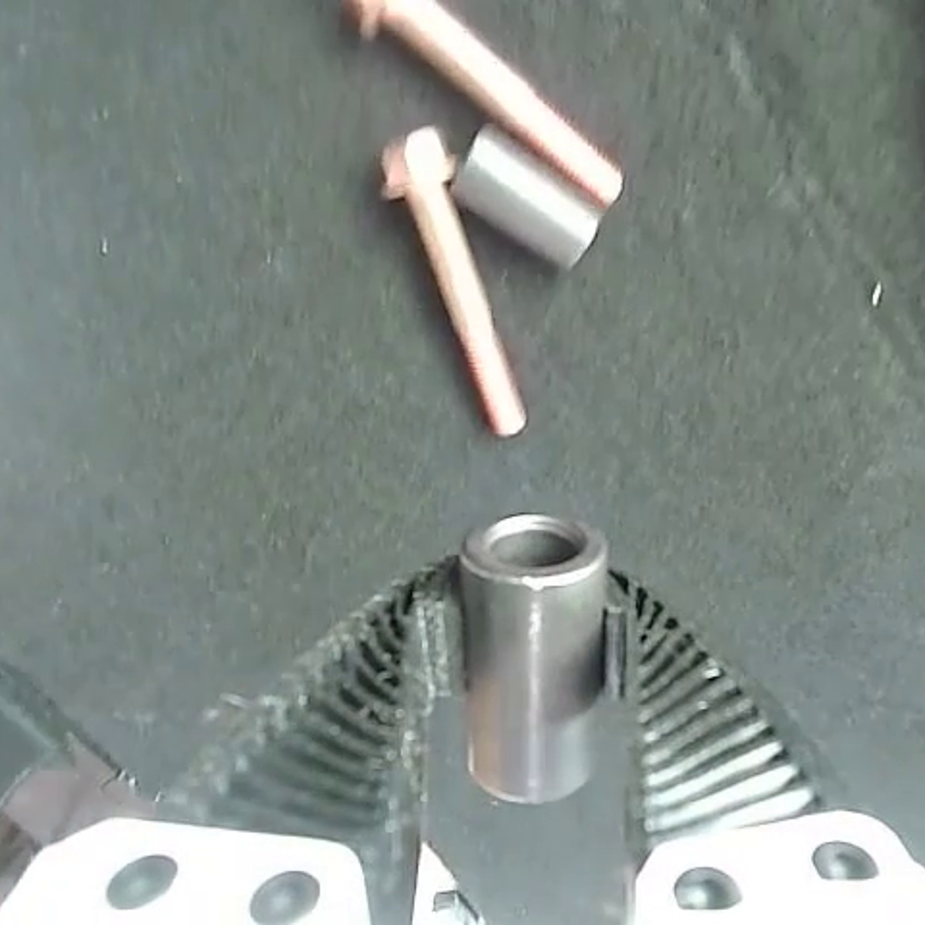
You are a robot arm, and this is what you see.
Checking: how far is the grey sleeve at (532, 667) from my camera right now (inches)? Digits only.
4.7
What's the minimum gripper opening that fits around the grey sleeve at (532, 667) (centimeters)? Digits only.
2.0
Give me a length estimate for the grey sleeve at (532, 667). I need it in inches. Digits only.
1.7
